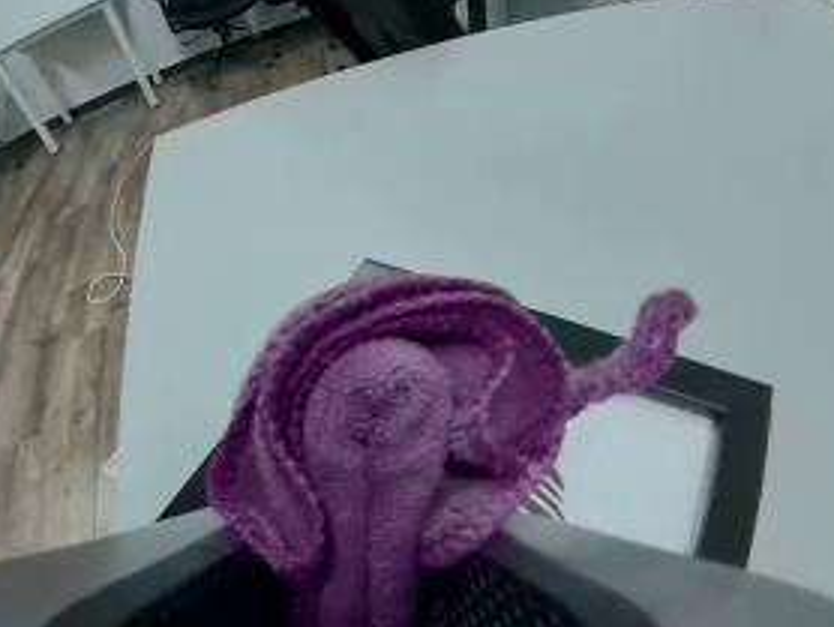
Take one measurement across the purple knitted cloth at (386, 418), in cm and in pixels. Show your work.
True size: about 5.7 cm
Endpoints: (280, 330), (504, 516)
Size in the image = sqrt((504 - 280)^2 + (516 - 330)^2) = 291 px
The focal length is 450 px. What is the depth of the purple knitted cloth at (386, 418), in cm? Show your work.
Distance = focal length * true size / size in the image = 450 * 5.7 / 291 = 8.8 cm
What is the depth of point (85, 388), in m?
1.21
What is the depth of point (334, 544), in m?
0.08
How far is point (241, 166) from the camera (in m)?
0.29
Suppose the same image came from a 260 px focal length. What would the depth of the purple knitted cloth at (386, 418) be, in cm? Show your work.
Distance = focal length * true size / size in the image = 260 * 5.7 / 291 = 5.1 cm
